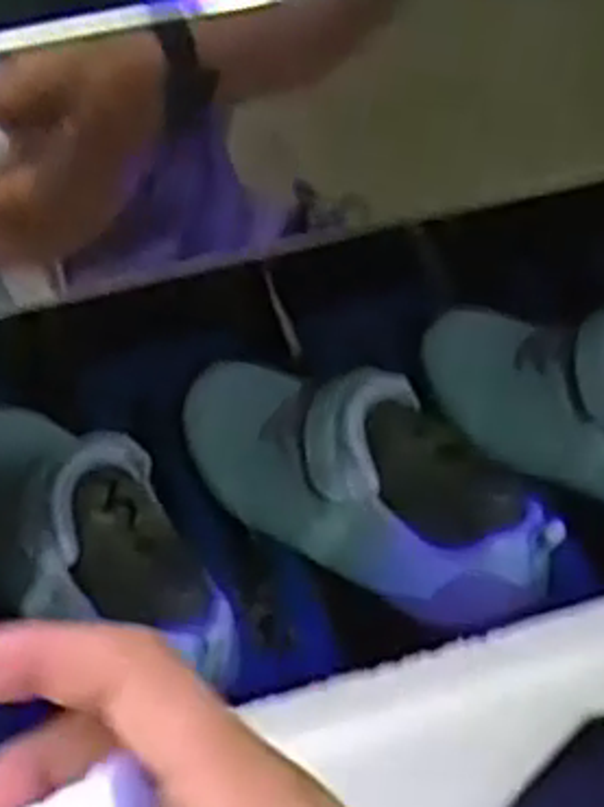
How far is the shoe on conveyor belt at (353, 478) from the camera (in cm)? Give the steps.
Edges: (191, 384), (547, 581)
Physical size ~ 20.6 cm
Size in pixels = sqrt((547 - 191)**2 + (581 - 384)**2) = 407 px
Focal length ~ 1290 px
Depth = focal length * physical size / size in pixels = 1290 * 20.6 / 407 = 65.3 cm
